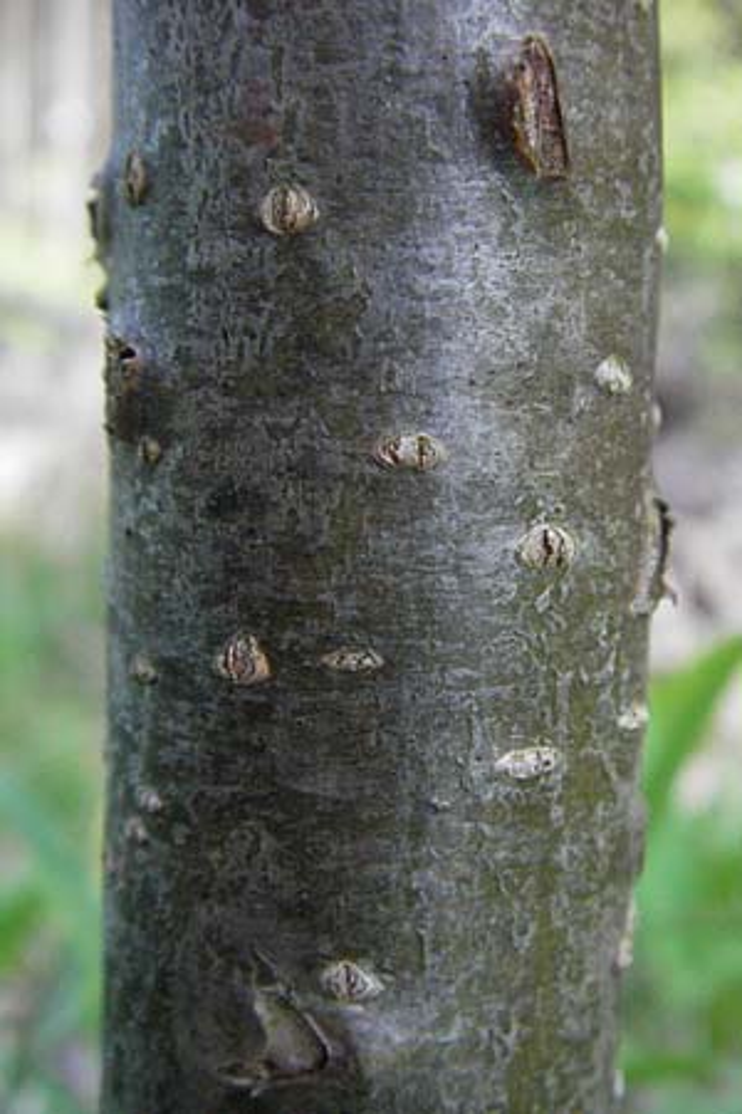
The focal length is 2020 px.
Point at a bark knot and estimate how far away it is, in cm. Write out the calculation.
Pixel: (409, 451)
Edges: (374, 449), (446, 454)
Apparent span = sqrt((446 - 374)^2 + (454 - 449)^2) = 72 px
Physical span: about 1.0 cm
Depth = focal length * physical span / apparent span = 2020 * 1.0 / 72 = 28.1 cm
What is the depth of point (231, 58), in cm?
27.8
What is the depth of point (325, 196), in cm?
27.6
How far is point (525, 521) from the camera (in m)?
0.29
